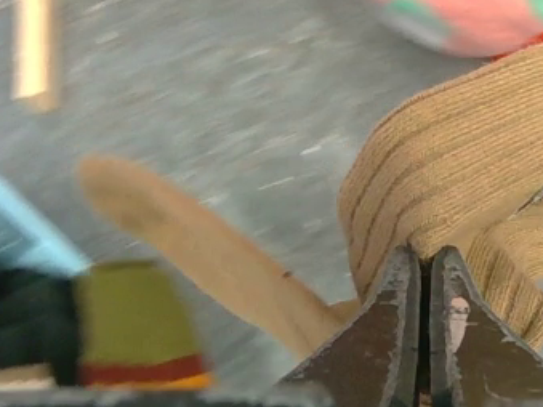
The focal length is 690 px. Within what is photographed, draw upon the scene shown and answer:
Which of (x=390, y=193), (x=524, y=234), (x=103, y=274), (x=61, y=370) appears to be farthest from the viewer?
(x=61, y=370)

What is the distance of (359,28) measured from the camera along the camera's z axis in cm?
47.1

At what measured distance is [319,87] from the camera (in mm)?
460

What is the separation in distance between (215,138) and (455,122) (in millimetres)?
322

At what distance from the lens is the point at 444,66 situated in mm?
457

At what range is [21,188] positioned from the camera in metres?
0.457

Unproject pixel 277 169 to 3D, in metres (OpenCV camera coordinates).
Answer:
(0.006, -0.022, 0.445)

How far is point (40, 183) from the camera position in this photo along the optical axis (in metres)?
0.457

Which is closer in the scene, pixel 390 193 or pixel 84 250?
pixel 390 193

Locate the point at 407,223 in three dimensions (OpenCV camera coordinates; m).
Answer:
(0.028, 0.004, 0.140)

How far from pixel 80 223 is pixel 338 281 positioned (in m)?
0.156

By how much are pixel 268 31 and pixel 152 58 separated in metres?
0.076

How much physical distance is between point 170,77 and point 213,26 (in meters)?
0.046

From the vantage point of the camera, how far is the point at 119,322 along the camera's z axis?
31.2cm

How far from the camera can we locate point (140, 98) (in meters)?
0.469

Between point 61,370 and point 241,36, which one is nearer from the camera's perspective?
point 61,370

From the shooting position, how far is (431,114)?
0.141 meters

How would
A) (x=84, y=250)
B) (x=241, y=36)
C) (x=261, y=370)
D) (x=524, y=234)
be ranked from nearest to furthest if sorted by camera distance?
(x=524, y=234) < (x=261, y=370) < (x=84, y=250) < (x=241, y=36)

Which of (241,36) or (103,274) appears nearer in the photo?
(103,274)

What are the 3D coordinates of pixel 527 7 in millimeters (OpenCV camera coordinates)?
(127, -98, 324)

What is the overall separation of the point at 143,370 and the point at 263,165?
17.0cm

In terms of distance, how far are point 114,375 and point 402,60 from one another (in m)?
0.270

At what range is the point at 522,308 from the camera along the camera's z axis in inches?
6.35
